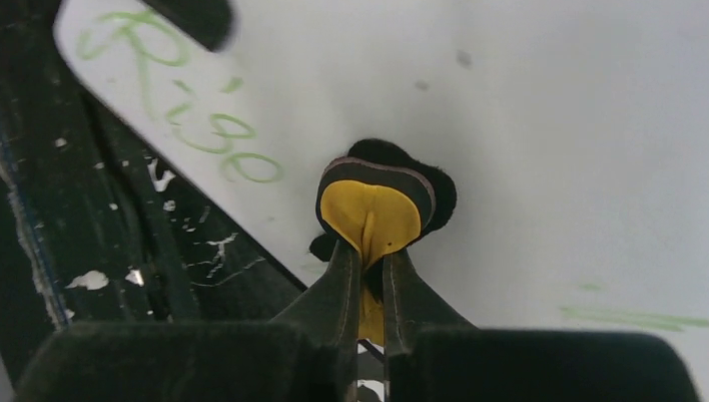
Question: Is it the case that the spot at pixel 657,290 lies farther from the camera than the green writing at 189,107? Write 1 for yes and 0 for no.
Answer: 0

Question: How far from the camera would you say the spot at pixel 486,199 is? (Unit: mm)
Answer: 126 mm.

Question: How far would I have to move to get from the small yellow-and-black eraser at 369,214 to the green writing at 189,107 in a straight line? (Unit: mm)
Answer: 75 mm.

Question: Camera-to-faint green stroke at 634,319 range? (Unit: mm)
Answer: 134 mm.

Question: How far from the camera would you say the spot at pixel 455,181 is? (Unit: mm)
Answer: 126 mm.

Question: Judging from the image, how far is the faint green stroke at 634,319 from the spot at pixel 386,143? (Unit: mm)
Answer: 97 mm.

